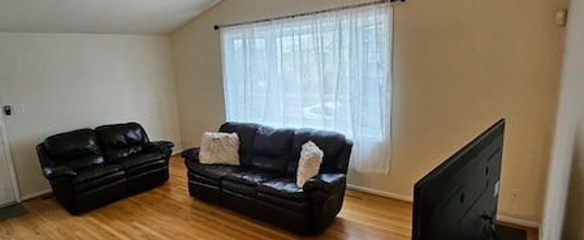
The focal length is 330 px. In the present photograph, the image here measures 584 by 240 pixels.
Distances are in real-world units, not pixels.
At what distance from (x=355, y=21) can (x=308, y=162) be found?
1.62 m

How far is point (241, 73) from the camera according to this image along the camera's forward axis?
15.6ft

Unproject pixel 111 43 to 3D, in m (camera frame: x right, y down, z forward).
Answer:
(-2.76, -1.15, 4.84)

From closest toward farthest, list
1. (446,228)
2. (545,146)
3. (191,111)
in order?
1. (446,228)
2. (545,146)
3. (191,111)

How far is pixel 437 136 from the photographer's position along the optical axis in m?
3.57

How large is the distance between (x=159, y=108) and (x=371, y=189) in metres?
3.75

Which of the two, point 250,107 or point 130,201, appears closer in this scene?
point 130,201

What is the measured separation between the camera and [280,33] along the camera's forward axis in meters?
4.26

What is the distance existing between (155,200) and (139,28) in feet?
8.70

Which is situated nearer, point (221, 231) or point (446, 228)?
point (446, 228)

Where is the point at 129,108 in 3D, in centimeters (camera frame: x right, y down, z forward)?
(-264, -18, 516)

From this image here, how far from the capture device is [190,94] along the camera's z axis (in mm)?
5632

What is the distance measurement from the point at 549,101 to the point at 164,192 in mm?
4171

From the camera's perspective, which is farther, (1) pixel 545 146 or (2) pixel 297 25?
(2) pixel 297 25

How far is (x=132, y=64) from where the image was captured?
5134mm

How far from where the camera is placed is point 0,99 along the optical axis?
378cm

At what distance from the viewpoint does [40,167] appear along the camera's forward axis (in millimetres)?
4102

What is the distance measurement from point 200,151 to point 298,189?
1.53m

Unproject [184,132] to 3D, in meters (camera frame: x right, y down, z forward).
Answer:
(-2.01, 0.23, 5.97)

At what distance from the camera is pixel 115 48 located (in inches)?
193

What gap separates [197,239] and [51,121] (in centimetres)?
289

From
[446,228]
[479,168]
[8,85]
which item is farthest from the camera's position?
[8,85]

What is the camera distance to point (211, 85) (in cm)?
528
